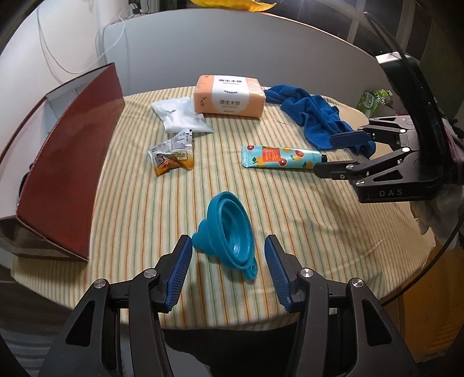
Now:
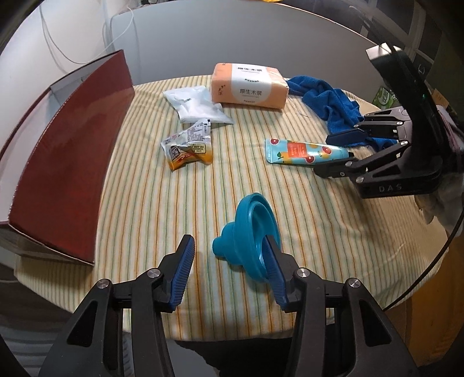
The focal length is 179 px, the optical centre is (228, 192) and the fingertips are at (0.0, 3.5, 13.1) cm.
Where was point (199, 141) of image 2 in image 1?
[181, 149]
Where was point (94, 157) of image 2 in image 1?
[89, 163]
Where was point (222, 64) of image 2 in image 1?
[205, 77]
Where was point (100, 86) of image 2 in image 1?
[93, 97]
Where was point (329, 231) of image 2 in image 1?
[301, 227]
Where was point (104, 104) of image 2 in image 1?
[97, 114]
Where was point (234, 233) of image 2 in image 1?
[208, 227]
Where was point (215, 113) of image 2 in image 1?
[197, 123]
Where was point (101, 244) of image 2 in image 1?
[95, 241]
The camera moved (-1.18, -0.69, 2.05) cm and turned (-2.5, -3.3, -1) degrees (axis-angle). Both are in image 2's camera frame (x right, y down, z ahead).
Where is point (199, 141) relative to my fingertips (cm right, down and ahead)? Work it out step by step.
Match in image 1: (181, 149)
Lens distortion: small
Without the rotation = (181, 149) rotated by (2.5, 3.3, 1) degrees = (192, 141)
Parallax in x = 192 - 199 = -7 px, too small to triangulate
Estimated depth: about 17.8 cm
Right of the camera: about -3.0 cm
Down from the camera: about -5.3 cm
Offset = (right, down, depth) - fingertips = (-3.0, -5.3, 17.8) - (0.0, 3.5, 13.1) = (-3.0, -8.8, 4.7) cm
Would closing now pinch that exact spot? no
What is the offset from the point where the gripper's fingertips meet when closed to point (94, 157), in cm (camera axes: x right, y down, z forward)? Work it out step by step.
Match in image 1: (89, 163)
Lens distortion: too large to triangulate
Estimated depth: about 15.3 cm
Right of the camera: about -14.6 cm
Down from the camera: about -3.8 cm
Offset = (right, down, depth) - fingertips = (-14.6, -3.8, 15.3) - (0.0, 3.5, 13.1) = (-14.6, -7.3, 2.2) cm
Would closing now pinch that exact spot? no
